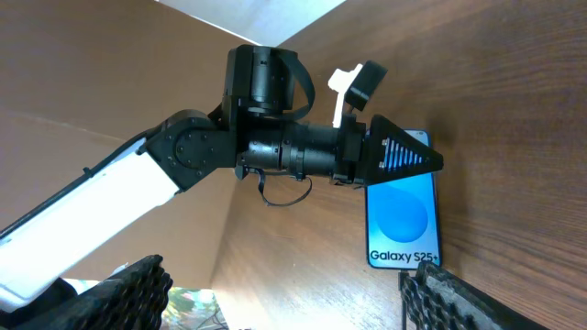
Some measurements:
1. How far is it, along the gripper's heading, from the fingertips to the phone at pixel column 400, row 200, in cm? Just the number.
20.2
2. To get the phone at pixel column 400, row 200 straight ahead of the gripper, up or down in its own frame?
down
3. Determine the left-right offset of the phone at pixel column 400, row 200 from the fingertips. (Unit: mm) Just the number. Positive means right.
+116
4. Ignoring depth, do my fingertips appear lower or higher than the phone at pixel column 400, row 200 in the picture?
lower
